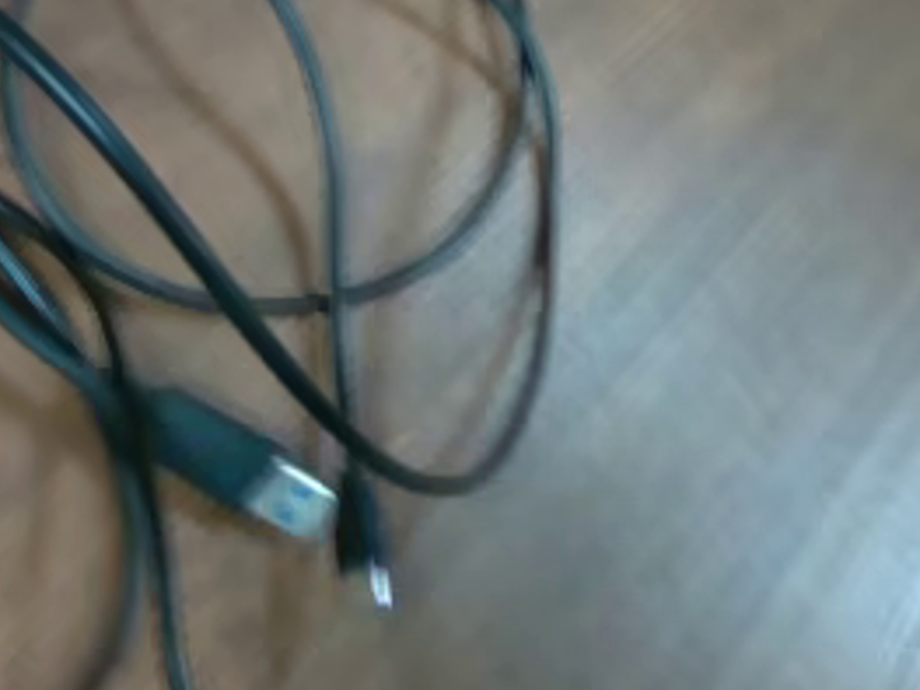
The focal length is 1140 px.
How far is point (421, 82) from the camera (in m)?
0.271
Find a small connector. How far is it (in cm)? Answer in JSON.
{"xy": [236, 467], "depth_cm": 21.3}
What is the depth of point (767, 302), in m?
0.305
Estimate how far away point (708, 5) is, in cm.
32.8
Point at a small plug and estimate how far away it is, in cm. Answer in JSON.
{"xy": [362, 534], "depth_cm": 22.7}
